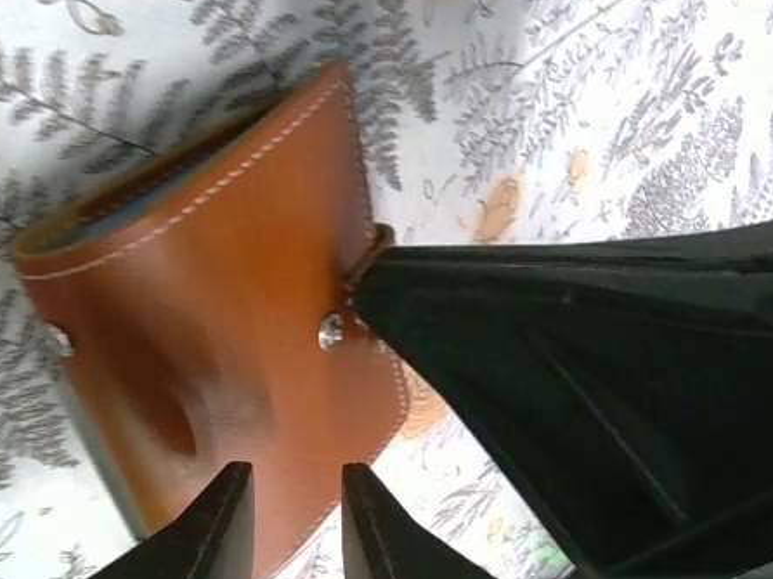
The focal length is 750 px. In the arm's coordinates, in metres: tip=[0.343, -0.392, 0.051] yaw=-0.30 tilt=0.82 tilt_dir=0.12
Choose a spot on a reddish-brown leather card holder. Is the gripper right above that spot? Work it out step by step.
Reddish-brown leather card holder: pixel (186, 273)
Spot straight below the gripper: (252, 437)
Offset right in the picture ~ -0.013 m
Offset up in the picture ~ 0.042 m
Picture right, in the arm's axes = (cos(yaw), sin(yaw)) = (cos(-0.30), sin(-0.30)) = (0.955, -0.296)
Picture up, in the arm's axes = (-sin(yaw), cos(yaw)) = (0.296, 0.955)
Move = offset right * picture right + offset up * picture up = -0.013 * (0.955, -0.296) + 0.042 * (0.296, 0.955) = (0.000, 0.044) m
New position = tip + move = (0.343, -0.392) + (0.000, 0.044) = (0.343, -0.348) m
Distance to move = sqrt(0.000**2 + 0.044**2) = 0.044 m
Lined up (within 0.02 m)? 0.044 >= 0.02, so no
